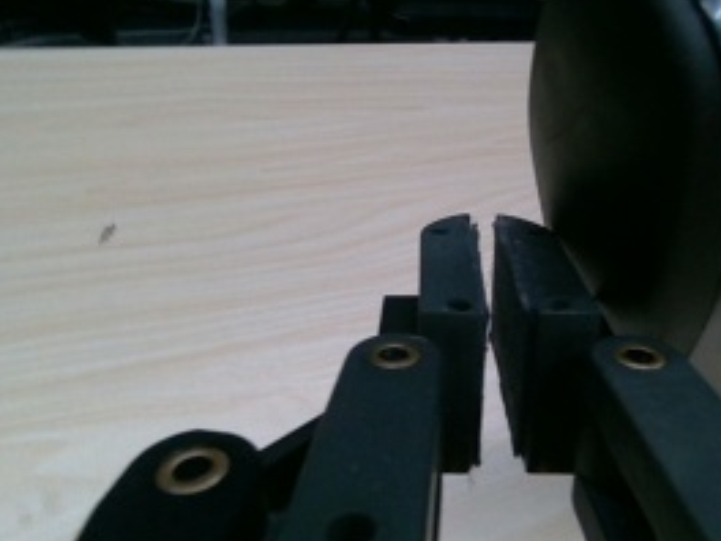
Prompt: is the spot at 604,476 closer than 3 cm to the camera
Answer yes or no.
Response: no

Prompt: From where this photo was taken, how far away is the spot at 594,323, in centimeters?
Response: 7.5 cm

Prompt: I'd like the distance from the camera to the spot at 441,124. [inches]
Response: 17.9 in

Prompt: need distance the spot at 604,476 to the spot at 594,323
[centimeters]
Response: 1.9 cm

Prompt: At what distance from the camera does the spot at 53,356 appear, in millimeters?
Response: 279 mm

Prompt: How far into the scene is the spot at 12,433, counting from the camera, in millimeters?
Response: 252 mm

